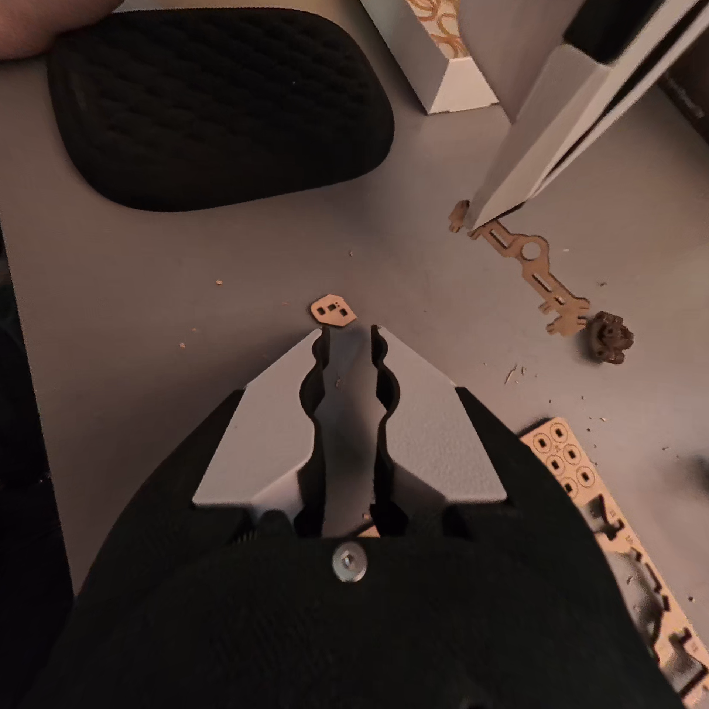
<question>what depth is the spot at (125,538) at
Roughly is fine.</question>
<answer>0.06 m from the camera.</answer>
<question>Please determine how far apart the spot at (6,130) and the spot at (558,451) are. Roughly is fine.</question>
<answer>0.34 m</answer>
<question>What's the distance from my viewpoint to the spot at (558,451)? Roughly is fine.</question>
<answer>The depth is 0.16 m.</answer>
<question>For this image, determine the depth of the spot at (6,130). Roughly is fine.</question>
<answer>It's about 0.16 m away.</answer>
<question>Of the two, the spot at (77,308) and the spot at (454,131), which is closest to the camera?</question>
<answer>Closer: the spot at (77,308)</answer>
<question>How far into the scene is the spot at (395,507), counting from the camera? Roughly is fine.</question>
<answer>The spot at (395,507) sits about 0.14 m away.</answer>
<question>From the camera, how far is the spot at (133,406)? Roughly is fine.</question>
<answer>Close to 0.13 m.</answer>
<question>Say how far the spot at (395,507) is from the spot at (125,538). Roughly is fine.</question>
<answer>approx 0.11 m</answer>
